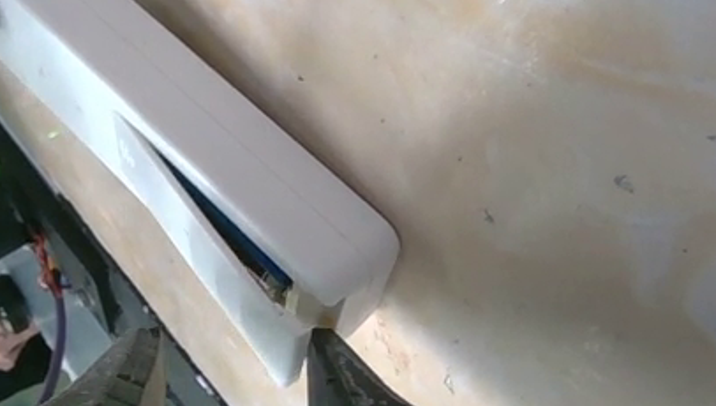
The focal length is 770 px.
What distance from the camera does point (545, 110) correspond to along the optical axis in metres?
0.097

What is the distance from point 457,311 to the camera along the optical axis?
0.452 feet

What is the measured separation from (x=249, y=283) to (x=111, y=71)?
0.167 feet

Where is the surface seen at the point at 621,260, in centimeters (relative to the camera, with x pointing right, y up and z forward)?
(3.3, -0.7, 10.1)

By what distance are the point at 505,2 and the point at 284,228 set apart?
0.187ft

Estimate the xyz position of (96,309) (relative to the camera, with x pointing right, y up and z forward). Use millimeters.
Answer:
(-146, -59, 408)

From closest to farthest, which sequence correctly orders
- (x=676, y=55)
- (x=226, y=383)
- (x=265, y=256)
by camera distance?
1. (x=676, y=55)
2. (x=265, y=256)
3. (x=226, y=383)

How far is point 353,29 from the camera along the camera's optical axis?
0.119m

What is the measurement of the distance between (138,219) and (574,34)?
22.3cm

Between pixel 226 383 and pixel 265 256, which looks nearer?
pixel 265 256

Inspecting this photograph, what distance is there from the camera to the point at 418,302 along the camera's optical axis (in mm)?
147

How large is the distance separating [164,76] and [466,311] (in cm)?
7.3

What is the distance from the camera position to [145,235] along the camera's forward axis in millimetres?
285

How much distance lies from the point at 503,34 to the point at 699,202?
29 mm

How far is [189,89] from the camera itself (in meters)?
0.148

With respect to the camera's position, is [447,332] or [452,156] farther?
[447,332]

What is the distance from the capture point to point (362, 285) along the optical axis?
135mm

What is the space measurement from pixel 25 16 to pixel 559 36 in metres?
0.117

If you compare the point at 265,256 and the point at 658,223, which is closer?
the point at 658,223

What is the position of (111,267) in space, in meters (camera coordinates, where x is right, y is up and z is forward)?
(-0.123, -0.032, 0.368)

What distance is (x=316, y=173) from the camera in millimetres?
140

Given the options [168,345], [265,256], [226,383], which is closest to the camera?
[265,256]

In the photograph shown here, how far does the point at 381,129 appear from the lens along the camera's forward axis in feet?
0.416
